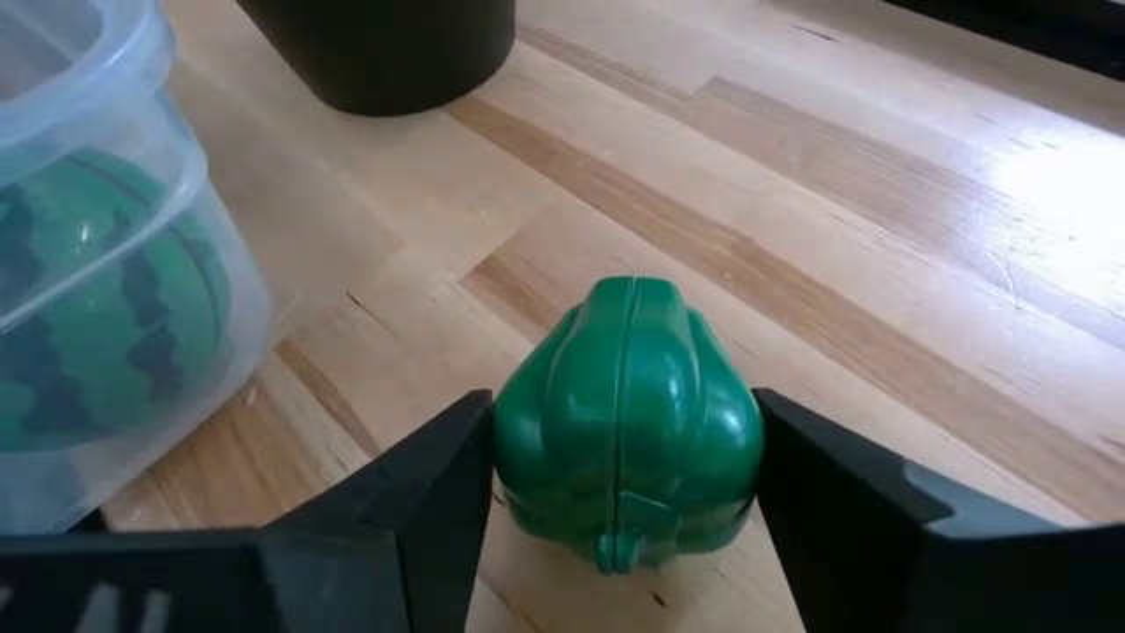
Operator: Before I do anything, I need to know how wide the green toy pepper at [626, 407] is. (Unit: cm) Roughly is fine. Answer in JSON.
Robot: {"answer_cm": 4}
